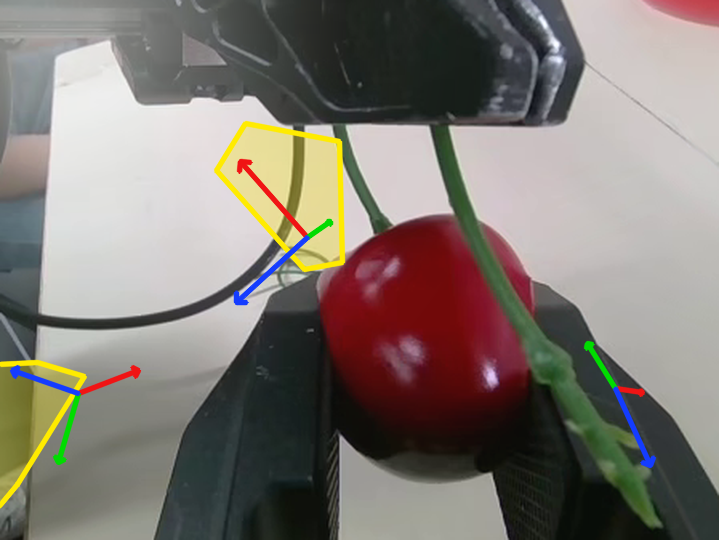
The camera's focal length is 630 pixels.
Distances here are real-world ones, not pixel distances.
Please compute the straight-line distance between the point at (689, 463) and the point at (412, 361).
2.9 cm
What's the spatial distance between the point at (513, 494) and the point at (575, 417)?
1.9 cm
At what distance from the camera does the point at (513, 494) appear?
7.5 cm
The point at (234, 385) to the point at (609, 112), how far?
39.7 cm
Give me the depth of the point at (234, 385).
6.6 cm
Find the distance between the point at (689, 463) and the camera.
6.3 cm
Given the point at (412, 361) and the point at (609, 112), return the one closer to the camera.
the point at (412, 361)
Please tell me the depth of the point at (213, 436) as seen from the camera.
6.1 cm
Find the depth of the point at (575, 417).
6.1 cm
